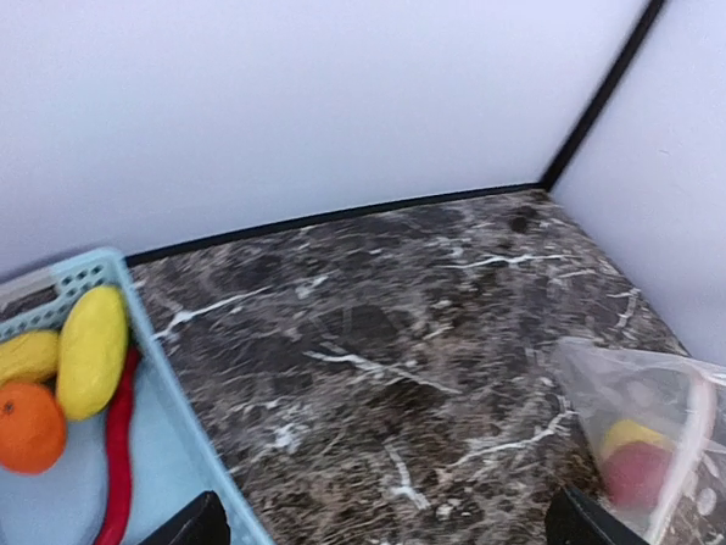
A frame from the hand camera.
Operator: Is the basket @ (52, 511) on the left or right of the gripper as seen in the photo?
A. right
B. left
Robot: B. left
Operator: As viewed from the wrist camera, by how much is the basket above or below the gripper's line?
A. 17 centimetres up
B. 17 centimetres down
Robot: B. 17 centimetres down
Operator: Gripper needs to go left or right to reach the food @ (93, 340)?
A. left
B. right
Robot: A. left
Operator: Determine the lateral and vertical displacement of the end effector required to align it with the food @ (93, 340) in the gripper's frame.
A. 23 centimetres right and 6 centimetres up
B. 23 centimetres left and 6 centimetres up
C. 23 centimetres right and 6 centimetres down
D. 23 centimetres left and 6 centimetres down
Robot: D. 23 centimetres left and 6 centimetres down
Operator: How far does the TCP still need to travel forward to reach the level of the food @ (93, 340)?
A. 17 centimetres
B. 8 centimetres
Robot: A. 17 centimetres
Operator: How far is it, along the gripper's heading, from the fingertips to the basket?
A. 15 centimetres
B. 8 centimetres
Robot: B. 8 centimetres
